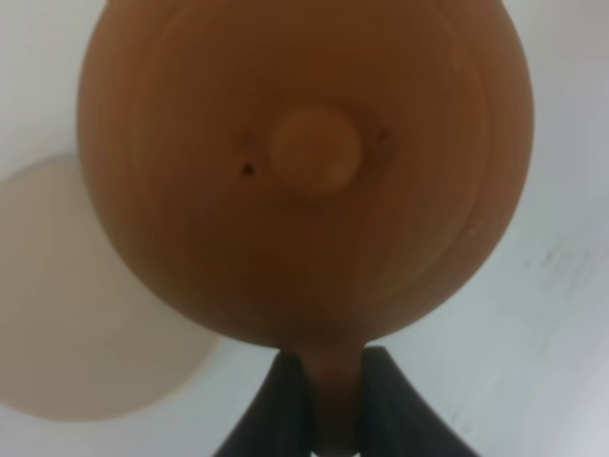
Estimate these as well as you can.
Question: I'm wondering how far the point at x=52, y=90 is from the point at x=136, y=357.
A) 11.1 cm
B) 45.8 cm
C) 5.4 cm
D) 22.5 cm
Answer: A

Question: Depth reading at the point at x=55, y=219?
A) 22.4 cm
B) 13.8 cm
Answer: A

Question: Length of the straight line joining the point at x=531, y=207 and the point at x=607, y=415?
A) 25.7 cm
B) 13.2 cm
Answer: B

